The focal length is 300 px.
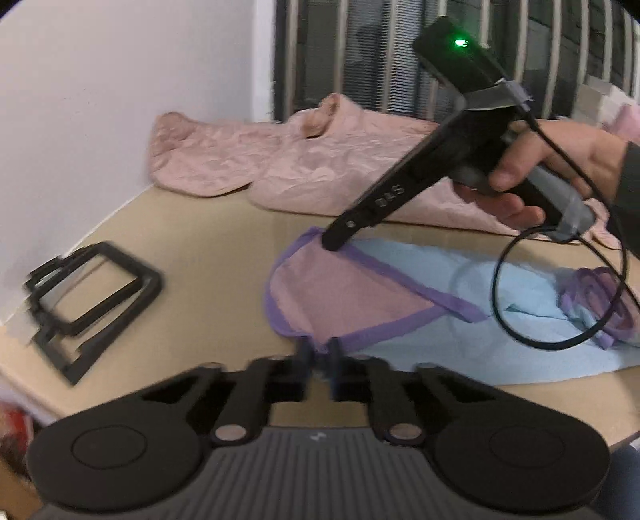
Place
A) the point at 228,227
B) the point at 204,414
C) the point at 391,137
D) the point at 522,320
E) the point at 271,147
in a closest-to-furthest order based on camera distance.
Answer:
the point at 204,414, the point at 522,320, the point at 228,227, the point at 271,147, the point at 391,137

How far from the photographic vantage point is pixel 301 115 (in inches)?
21.92

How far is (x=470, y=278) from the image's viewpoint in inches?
9.49

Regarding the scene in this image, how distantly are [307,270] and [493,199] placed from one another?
14.9 cm

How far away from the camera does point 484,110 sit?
13.0cm

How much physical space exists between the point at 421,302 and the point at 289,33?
2.657 ft

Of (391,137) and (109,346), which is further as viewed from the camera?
(391,137)

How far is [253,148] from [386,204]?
1.313 feet

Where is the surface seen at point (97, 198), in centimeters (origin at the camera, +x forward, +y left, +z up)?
(29.7, 28.4, 9.4)

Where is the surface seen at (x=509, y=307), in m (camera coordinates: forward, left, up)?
(0.210, -0.155, -0.029)

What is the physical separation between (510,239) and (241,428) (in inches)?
14.80

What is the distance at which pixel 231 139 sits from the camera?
21.90 inches

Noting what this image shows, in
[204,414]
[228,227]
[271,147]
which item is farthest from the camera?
[271,147]

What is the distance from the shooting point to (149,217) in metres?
0.32

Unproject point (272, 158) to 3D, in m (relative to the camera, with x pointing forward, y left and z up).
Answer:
(0.415, 0.070, 0.167)

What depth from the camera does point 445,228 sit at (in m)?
0.33

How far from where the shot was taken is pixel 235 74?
0.66m

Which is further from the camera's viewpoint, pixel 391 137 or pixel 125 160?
pixel 391 137

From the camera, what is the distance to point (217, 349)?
18.1 cm

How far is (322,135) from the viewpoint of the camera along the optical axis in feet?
2.12

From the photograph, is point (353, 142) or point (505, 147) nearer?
point (505, 147)

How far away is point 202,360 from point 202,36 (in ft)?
2.05

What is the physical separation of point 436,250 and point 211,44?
62.8cm
